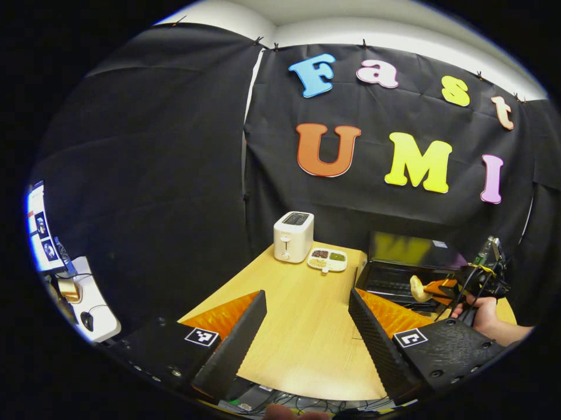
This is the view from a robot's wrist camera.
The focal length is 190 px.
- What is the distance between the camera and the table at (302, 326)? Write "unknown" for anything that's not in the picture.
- Close to 15.5 in.
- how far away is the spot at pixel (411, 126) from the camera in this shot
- Roughly 26.7 in.
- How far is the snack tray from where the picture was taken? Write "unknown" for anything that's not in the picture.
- That's 27.9 in.
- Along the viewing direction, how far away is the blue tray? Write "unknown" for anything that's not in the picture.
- unknown
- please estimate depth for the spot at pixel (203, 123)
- Roughly 26.3 in.
